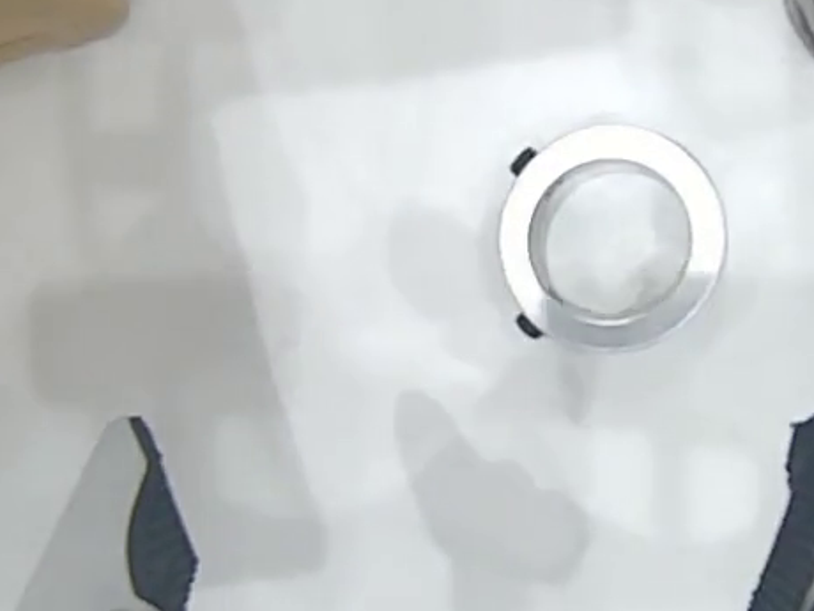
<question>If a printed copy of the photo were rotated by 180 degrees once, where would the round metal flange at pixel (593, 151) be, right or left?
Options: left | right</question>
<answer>left</answer>
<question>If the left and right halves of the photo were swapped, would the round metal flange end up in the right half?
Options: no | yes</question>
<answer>no</answer>
